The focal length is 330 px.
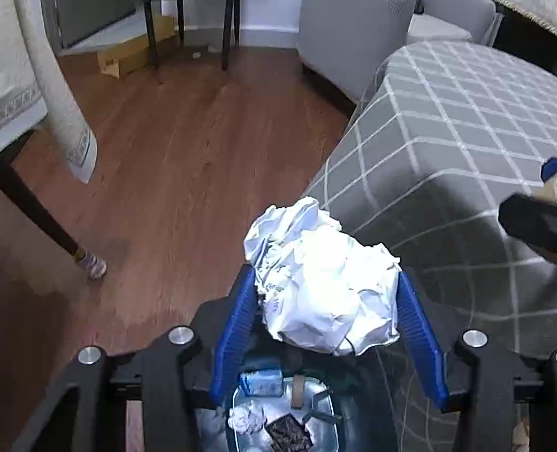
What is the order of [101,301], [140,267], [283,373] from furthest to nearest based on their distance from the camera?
1. [140,267]
2. [101,301]
3. [283,373]

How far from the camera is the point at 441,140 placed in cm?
19.6

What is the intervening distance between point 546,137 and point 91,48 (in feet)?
7.28

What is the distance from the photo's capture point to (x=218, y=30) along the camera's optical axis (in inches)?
57.98

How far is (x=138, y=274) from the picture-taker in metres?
0.70

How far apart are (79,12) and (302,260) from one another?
247.7cm

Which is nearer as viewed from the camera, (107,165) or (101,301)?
(101,301)

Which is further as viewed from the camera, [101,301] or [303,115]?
[303,115]

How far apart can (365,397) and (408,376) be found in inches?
9.61

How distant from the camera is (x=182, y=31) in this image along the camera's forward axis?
141.6 centimetres

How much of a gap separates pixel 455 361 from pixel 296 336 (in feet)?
0.17

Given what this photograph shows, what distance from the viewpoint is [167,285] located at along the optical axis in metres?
0.69

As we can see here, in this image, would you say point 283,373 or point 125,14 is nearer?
point 283,373

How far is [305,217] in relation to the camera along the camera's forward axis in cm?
12.4

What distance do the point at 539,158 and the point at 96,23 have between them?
8.567ft

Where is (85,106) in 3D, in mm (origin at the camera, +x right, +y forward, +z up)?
(-837, 1152, 470)

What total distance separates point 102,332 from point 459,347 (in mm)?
714

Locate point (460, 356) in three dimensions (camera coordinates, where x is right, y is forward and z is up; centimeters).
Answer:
(4.4, 6.9, -3.4)

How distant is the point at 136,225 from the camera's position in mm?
788

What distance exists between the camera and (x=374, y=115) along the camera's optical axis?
240 mm

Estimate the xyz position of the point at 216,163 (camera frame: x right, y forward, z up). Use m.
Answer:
(-0.185, 0.945, 0.181)

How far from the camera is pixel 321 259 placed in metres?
0.11

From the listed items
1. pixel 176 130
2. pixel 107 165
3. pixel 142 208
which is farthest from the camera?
pixel 176 130
